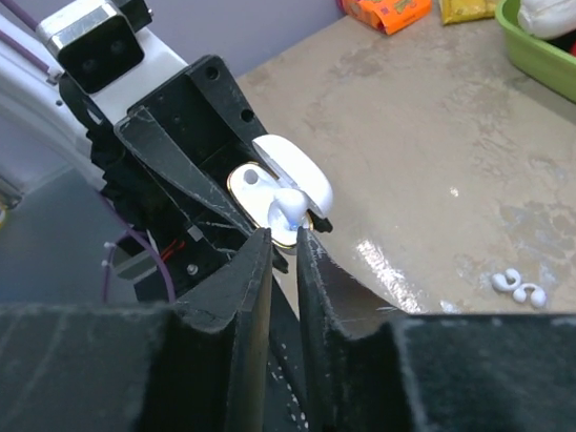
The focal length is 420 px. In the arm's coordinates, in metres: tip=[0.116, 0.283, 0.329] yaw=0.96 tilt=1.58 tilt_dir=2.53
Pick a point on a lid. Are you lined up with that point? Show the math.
Lid: pixel (295, 169)
Spot straight below the gripper: (384, 417)
Error right in the image: about -0.001 m
Error up in the image: about 0.048 m
Image right, in the arm's axes = (cos(yaw), sin(yaw)) = (cos(0.96), sin(0.96)) = (0.574, 0.819)
Image up, in the arm's axes = (-sin(yaw), cos(yaw)) = (-0.819, 0.574)
Move = error right * image right + error up * image up = -0.001 * (0.574, 0.819) + 0.048 * (-0.819, 0.574) = (-0.040, 0.027) m
New position = tip + move = (0.116, 0.283) + (-0.040, 0.027) = (0.076, 0.310) m
Distance to move = sqrt((-0.040)^2 + 0.027^2) = 0.048 m
Lined up (within 0.02 m)? 0.048 >= 0.02, so no
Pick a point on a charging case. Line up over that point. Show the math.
Charging case: pixel (253, 185)
Spot straight below the gripper: (384, 417)
Error right in the image: about -0.026 m
Error up in the image: about 0.054 m
Image right, in the arm's axes = (cos(yaw), sin(yaw)) = (cos(0.96), sin(0.96)) = (0.574, 0.819)
Image up, in the arm's axes = (-sin(yaw), cos(yaw)) = (-0.819, 0.574)
Move = error right * image right + error up * image up = -0.026 * (0.574, 0.819) + 0.054 * (-0.819, 0.574) = (-0.059, 0.010) m
New position = tip + move = (0.116, 0.283) + (-0.059, 0.010) = (0.057, 0.293) m
Distance to move = sqrt((-0.059)^2 + 0.010^2) = 0.060 m
Lined up to begin with (within 0.02 m)? 0.060 >= 0.02, so no
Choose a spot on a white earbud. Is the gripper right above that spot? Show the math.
White earbud: pixel (506, 282)
Spot straight below the gripper: (384, 417)
Error right in the image: about 0.139 m
Error up in the image: about 0.112 m
Image right, in the arm's axes = (cos(yaw), sin(yaw)) = (cos(0.96), sin(0.96)) = (0.574, 0.819)
Image up, in the arm's axes = (-sin(yaw), cos(yaw)) = (-0.819, 0.574)
Move = error right * image right + error up * image up = 0.139 * (0.574, 0.819) + 0.112 * (-0.819, 0.574) = (-0.012, 0.178) m
New position = tip + move = (0.116, 0.283) + (-0.012, 0.178) = (0.104, 0.461) m
Distance to move = sqrt((-0.012)^2 + 0.178^2) = 0.178 m
Lined up (within 0.02 m)? 0.178 >= 0.02, so no
